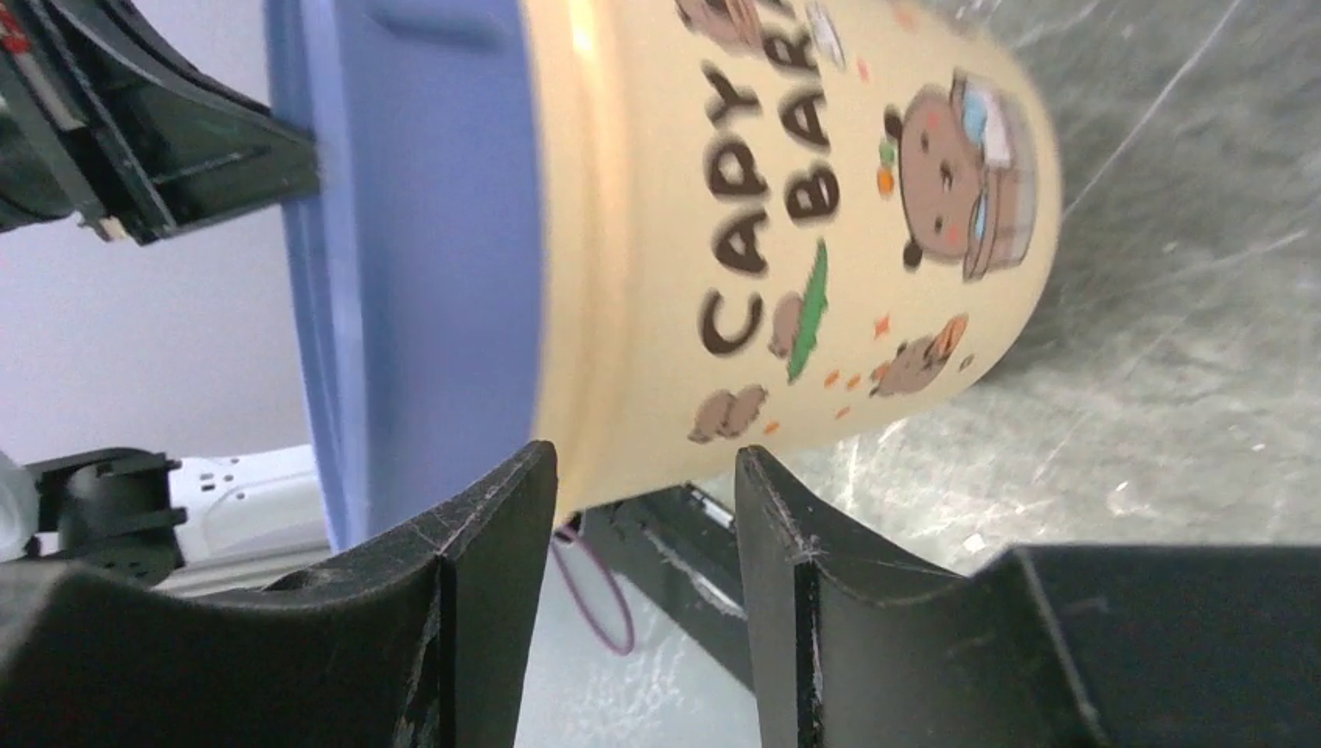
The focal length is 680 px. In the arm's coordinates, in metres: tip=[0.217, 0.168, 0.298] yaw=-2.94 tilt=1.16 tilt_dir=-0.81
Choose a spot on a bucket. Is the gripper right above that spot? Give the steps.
Bucket: at (672, 240)
Going straight down, the gripper lands at: (1116, 417)
Error right in the picture ≈ -0.005 m
Error up in the picture ≈ 0.050 m
Picture right, in the arm's axes = (cos(yaw), sin(yaw)) = (cos(-2.94), sin(-2.94)) = (-0.980, -0.200)
Picture up, in the arm's axes = (-sin(yaw), cos(yaw)) = (0.200, -0.980)
Move = error right × picture right + error up × picture up = -0.005 × (-0.980, -0.200) + 0.050 × (0.200, -0.980) = (0.015, -0.048) m
New position = tip + move = (0.217, 0.168) + (0.015, -0.048) = (0.232, 0.120) m
Length of the move = √(0.015² + (-0.048)²) = 0.050 m
Lined up (within 0.02 m)? 0.050 ≥ 0.02, so no
